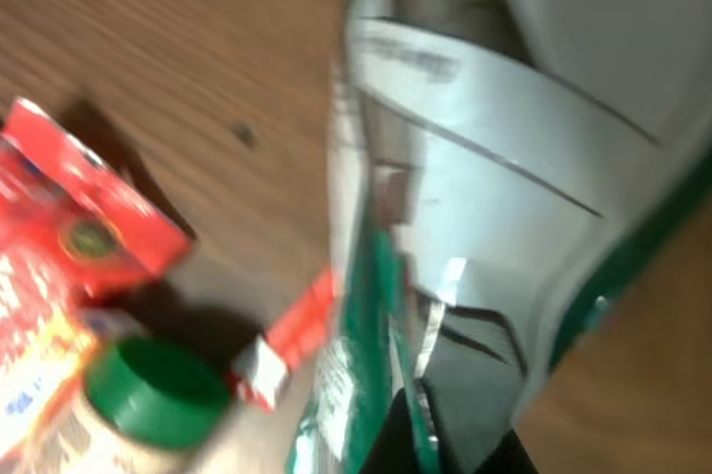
In reality, the green lid near <155, 391> is 6.4 cm wide.
The package near <53, 238> has a depth from the camera of 27.5 cm.
As far as I can tell, the green lid near <155, 391> is 24.6 cm from the camera.
